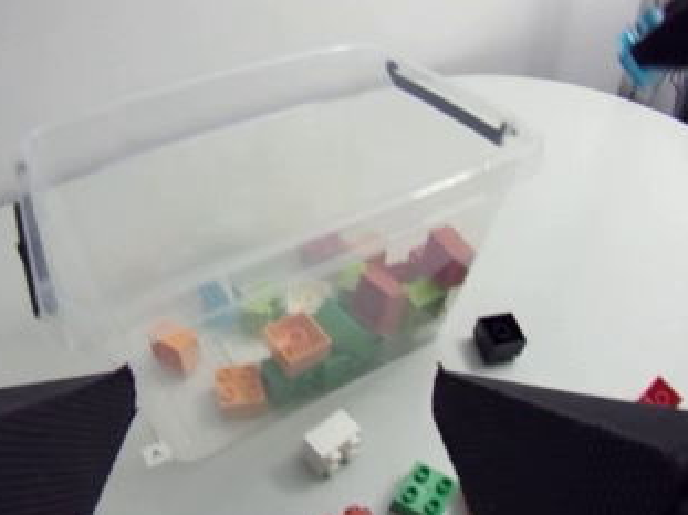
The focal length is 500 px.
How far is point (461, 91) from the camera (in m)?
0.313
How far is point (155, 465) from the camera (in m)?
0.305
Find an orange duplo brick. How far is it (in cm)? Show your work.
Location: (295, 337)
Endpoints: (274, 354), (321, 329)
Size in the image = sqrt((321 - 274)^2 + (354 - 329)^2) = 53 px
Actual size: about 2.9 cm
Distance from the camera = focal length * actual size / size in the image = 500 * 2.9 / 53 = 27.4 cm
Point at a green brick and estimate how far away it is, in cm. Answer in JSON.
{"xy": [428, 487], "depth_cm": 27.0}
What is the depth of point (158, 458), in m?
0.309
